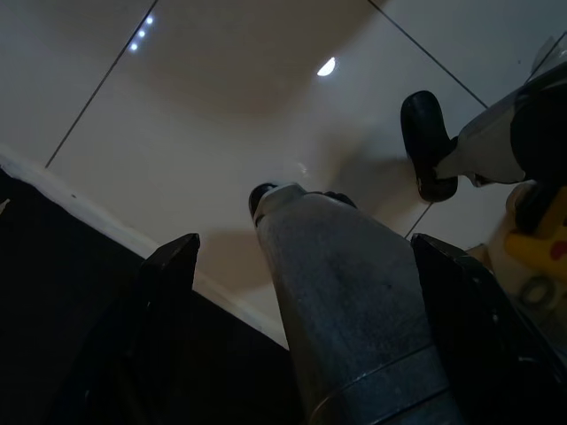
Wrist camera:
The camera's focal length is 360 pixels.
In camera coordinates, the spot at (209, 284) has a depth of 64.2 centimeters.
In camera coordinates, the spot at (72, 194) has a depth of 58.4 centimeters.
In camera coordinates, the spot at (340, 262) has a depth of 14.6 centimeters.
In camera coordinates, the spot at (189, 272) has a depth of 10.3 centimeters.
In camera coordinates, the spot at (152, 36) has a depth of 56.0 centimeters.
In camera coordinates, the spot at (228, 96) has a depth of 58.7 centimeters.
